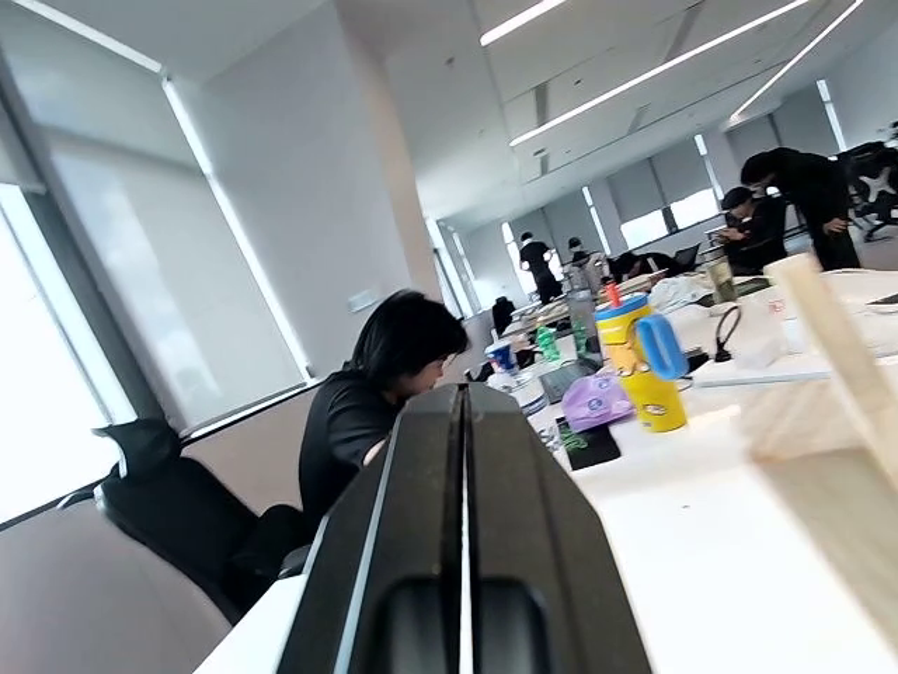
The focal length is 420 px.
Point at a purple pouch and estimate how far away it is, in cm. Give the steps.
Location: (597, 400)
Edge pixels: (587, 376), (603, 423)
Size in the image = √((603 − 587)² + (423 − 376)²) = 50 px
Physical size ≈ 8.8 cm
Distance = focal length × physical size / size in the image = 420 × 8.8 / 50 = 73.9 cm
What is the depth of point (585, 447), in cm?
70.6
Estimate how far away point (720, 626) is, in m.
0.31
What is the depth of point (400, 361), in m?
0.98
